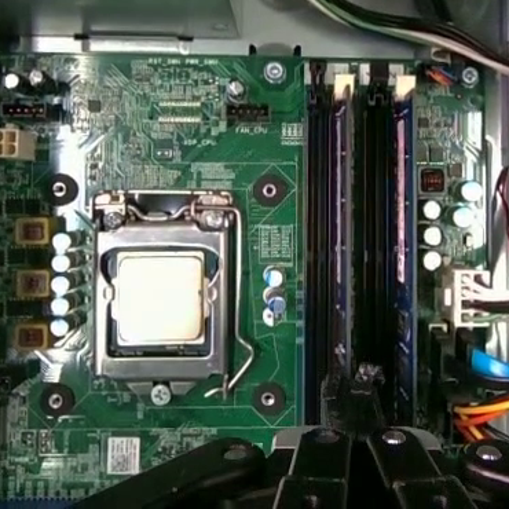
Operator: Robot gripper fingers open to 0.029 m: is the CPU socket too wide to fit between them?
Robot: Yes.
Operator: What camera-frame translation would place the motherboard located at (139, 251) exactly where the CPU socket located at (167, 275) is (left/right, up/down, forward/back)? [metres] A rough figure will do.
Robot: 0.01 m to the right, 0.01 m down, 0.00 m back.
